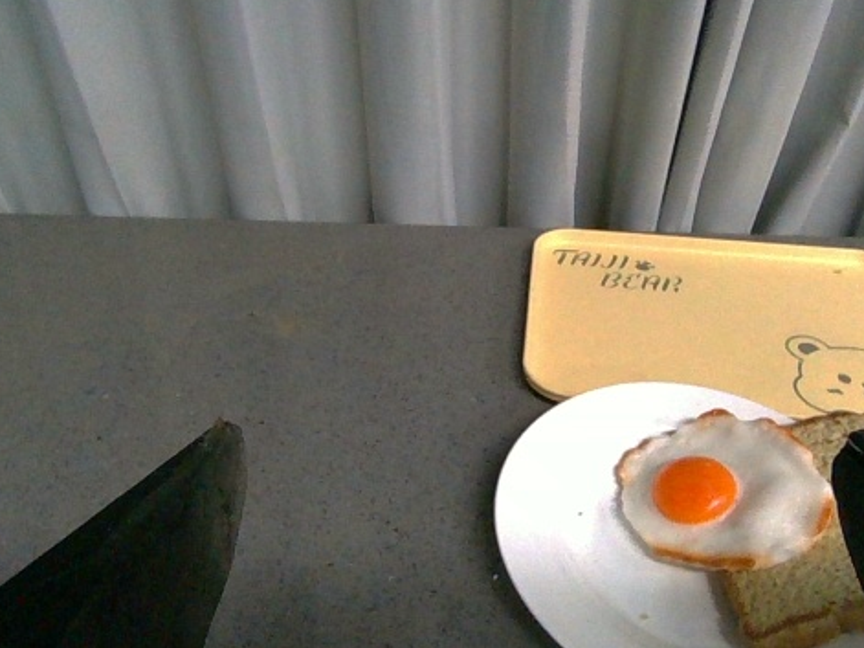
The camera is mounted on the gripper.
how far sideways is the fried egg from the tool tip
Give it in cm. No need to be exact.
Right: 12 centimetres.
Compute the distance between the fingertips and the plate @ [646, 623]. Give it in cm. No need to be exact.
28 centimetres.
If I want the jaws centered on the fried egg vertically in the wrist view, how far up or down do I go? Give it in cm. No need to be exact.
Down: 19 centimetres.
